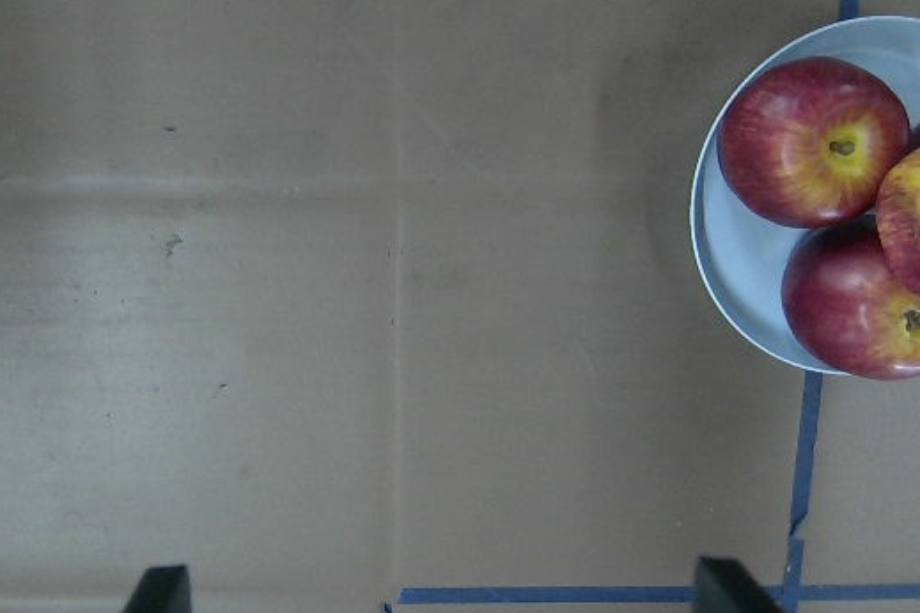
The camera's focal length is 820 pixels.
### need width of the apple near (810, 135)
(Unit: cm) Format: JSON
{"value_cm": 7.3}

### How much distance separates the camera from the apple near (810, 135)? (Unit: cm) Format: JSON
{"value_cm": 36.1}

